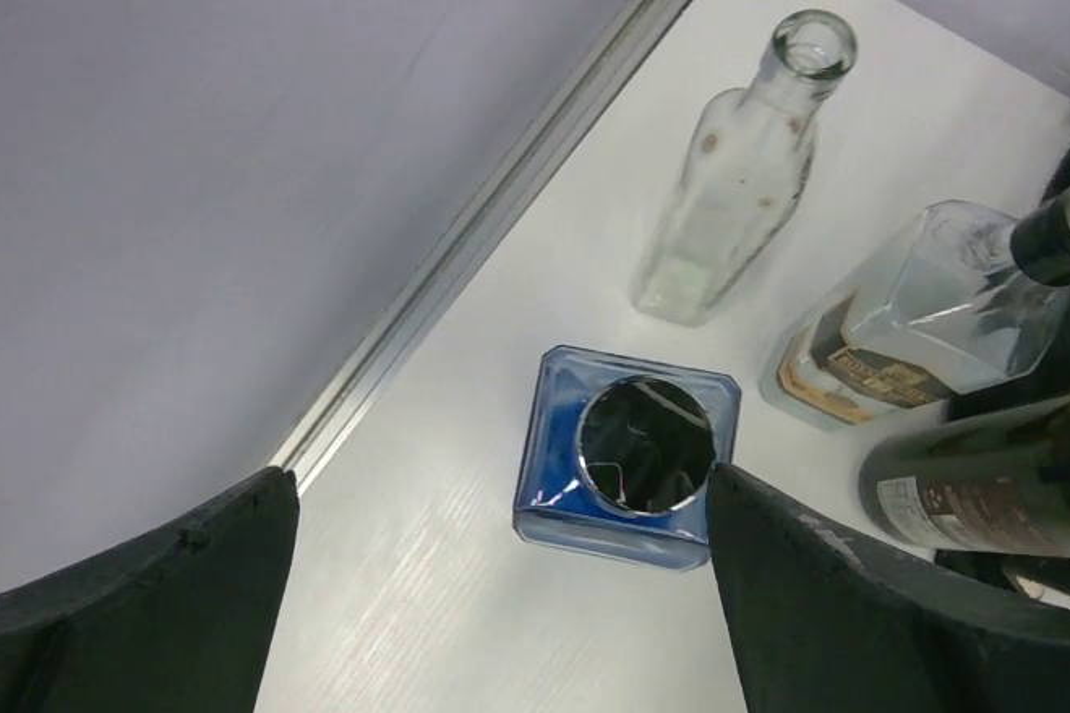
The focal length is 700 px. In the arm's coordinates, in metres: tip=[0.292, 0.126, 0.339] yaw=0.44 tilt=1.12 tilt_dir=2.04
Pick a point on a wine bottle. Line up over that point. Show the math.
Wine bottle: pixel (1044, 478)
Where the gripper would land: (532, 532)
Error right in the picture ≈ 0.222 m
Error up in the picture ≈ 0.015 m
Picture right, in the arm's axes = (cos(yaw), sin(yaw)) = (cos(0.44), sin(0.44)) = (0.905, 0.426)
Picture up, in the arm's axes = (-sin(yaw), cos(yaw)) = (-0.426, 0.905)
Move = error right × picture right + error up × picture up = 0.222 × (0.905, 0.426) + 0.015 × (-0.426, 0.905) = (0.195, 0.108) m
New position = tip + move = (0.292, 0.126) + (0.195, 0.108) = (0.487, 0.234) m
Distance to move = √(0.195² + 0.108²) = 0.223 m
Lined up already (within 0.02 m)? 0.223 ≥ 0.02, so no
